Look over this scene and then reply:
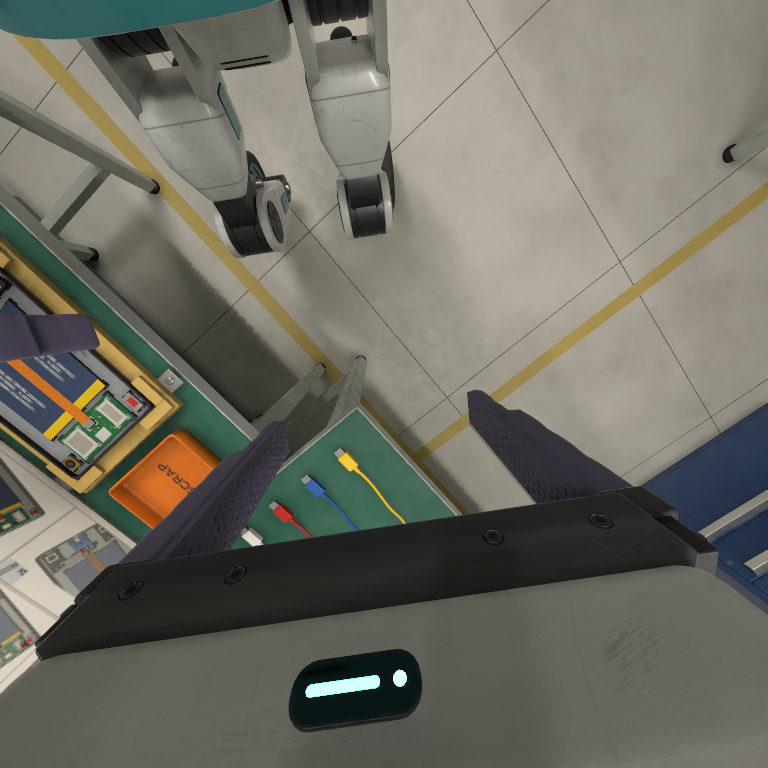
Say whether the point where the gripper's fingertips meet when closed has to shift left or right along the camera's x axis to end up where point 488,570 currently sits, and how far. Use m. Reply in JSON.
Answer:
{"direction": "right", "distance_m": 0.025}

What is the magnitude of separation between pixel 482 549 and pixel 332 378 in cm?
111.6

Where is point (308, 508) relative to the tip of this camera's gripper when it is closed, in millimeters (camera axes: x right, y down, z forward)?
(-105, 154, 218)

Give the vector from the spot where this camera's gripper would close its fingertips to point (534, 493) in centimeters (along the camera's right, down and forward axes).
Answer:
(6.7, 1.9, -8.5)

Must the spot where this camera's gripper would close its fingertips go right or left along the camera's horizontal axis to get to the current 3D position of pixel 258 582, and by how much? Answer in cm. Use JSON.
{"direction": "left", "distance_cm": 2.2}

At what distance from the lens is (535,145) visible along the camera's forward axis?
976mm

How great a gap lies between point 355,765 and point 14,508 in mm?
576

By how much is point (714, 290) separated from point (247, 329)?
177.2 cm

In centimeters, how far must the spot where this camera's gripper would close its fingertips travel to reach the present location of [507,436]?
9.2

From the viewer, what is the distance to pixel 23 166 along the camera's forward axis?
95.4 centimetres

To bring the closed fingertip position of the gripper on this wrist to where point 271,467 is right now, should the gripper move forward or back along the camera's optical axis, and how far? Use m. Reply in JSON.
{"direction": "back", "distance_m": 0.032}

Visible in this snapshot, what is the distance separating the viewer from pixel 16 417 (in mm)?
364

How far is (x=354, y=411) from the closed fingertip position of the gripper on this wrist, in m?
0.19

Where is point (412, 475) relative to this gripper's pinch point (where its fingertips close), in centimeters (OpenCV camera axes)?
(4.5, 10.3, 20.9)

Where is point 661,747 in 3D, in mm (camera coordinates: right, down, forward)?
(31, 41, 33)

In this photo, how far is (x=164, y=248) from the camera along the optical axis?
1024 mm

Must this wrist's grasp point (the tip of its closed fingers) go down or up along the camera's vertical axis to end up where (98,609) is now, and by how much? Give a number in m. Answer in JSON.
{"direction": "down", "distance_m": 0.022}

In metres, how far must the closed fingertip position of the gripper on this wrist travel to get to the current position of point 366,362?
0.90

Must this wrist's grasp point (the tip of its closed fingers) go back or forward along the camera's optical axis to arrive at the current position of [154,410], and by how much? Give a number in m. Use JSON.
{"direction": "forward", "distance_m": 0.157}

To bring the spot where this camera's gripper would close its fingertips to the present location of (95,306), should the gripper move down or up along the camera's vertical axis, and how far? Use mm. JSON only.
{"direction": "up", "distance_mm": 119}
